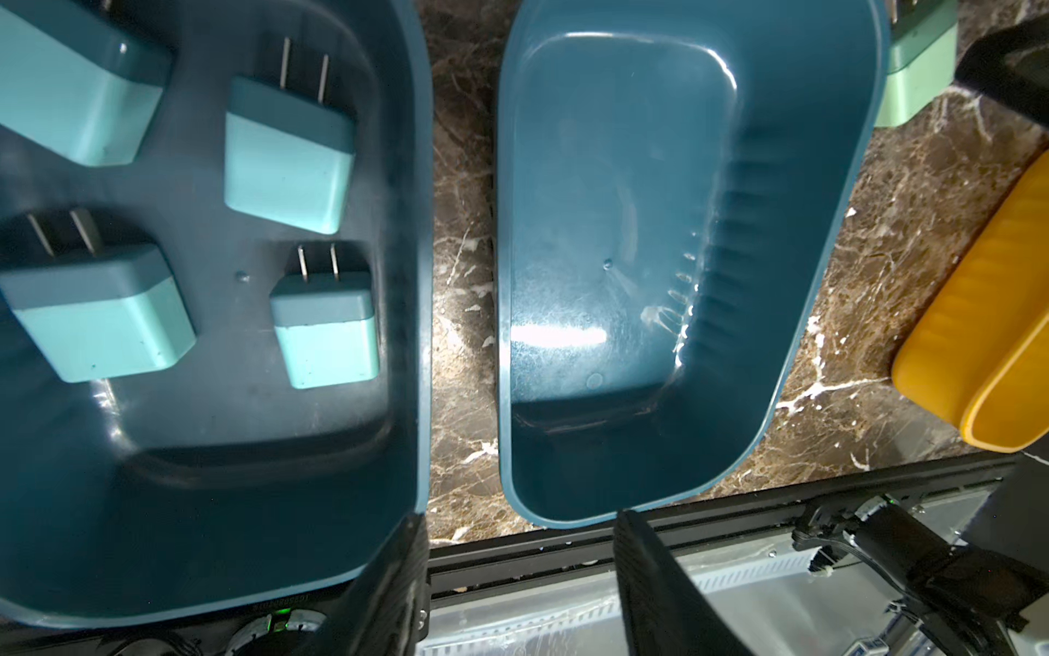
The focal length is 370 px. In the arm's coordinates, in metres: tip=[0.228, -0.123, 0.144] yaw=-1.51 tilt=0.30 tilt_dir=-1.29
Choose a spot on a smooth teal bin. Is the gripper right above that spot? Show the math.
Smooth teal bin: at (686, 117)
Where the gripper would land: (450, 323)
Error right in the picture: about 0.134 m
Error up in the picture: about 0.100 m
Picture right, in the arm's axes = (cos(yaw), sin(yaw)) = (cos(-1.51), sin(-1.51)) = (0.061, -0.998)
Picture up, in the arm's axes = (-sin(yaw), cos(yaw)) = (0.998, 0.061)
Move = error right * picture right + error up * picture up = 0.134 * (0.061, -0.998) + 0.100 * (0.998, 0.061) = (0.108, -0.128) m
Goal = tip + move = (0.228, -0.123) + (0.108, -0.128) = (0.336, -0.251) m
Length of the move = sqrt(0.108^2 + (-0.128)^2) = 0.167 m
Lined up (within 0.02 m)? 0.167 >= 0.02, so no
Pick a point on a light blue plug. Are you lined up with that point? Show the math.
Light blue plug: at (82, 76)
Where the gripper would land: (450, 323)
Error right in the picture: about -0.110 m
Error up in the picture: about 0.105 m
Picture right, in the arm's axes = (cos(yaw), sin(yaw)) = (cos(-1.51), sin(-1.51)) = (0.061, -0.998)
Picture up, in the arm's axes = (-sin(yaw), cos(yaw)) = (0.998, 0.061)
Move = error right * picture right + error up * picture up = -0.110 * (0.061, -0.998) + 0.105 * (0.998, 0.061) = (0.098, 0.116) m
Goal = tip + move = (0.228, -0.123) + (0.098, 0.116) = (0.326, -0.007) m
Length of the move = sqrt(0.098^2 + 0.116^2) = 0.152 m
Lined up (within 0.02 m)? 0.152 >= 0.02, so no
